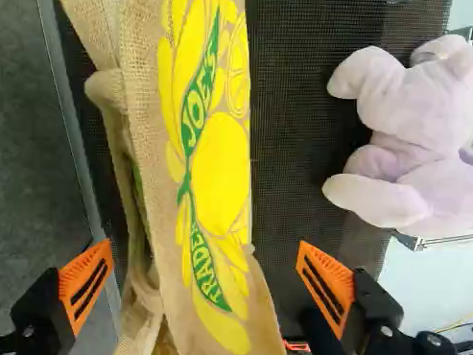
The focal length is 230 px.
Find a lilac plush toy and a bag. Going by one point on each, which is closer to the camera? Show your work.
Lilac plush toy: at (421, 184), depth ≈ 30.4 cm
Bag: at (200, 354), depth ≈ 18.2 cm
Depths: 18.2 < 30.4
Answer: bag
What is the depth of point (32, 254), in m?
0.28
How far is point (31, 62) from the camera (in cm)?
29.6
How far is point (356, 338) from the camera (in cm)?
11.1
